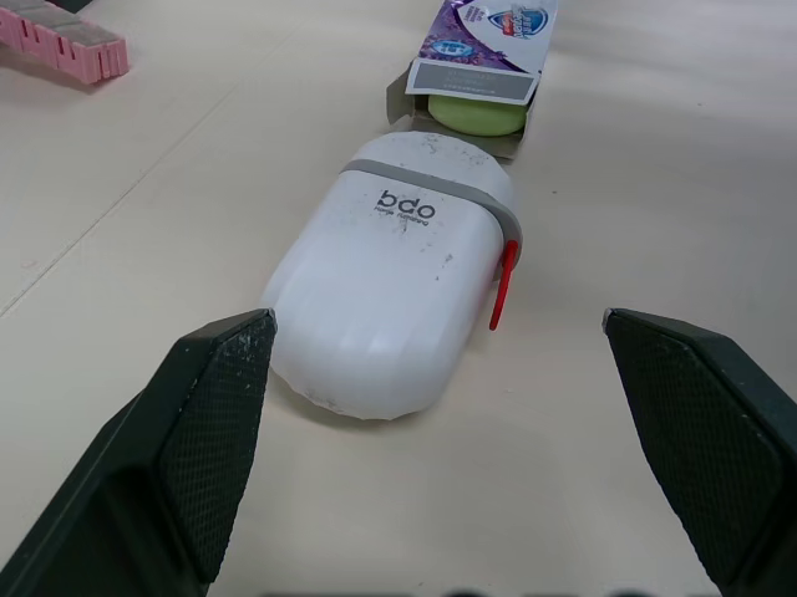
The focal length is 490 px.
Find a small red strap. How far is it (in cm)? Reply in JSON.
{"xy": [511, 251], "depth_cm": 17.3}
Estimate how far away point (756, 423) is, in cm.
6.2
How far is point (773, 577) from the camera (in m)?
0.061
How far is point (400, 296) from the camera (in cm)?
14.2
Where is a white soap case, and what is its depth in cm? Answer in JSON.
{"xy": [377, 291], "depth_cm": 14.3}
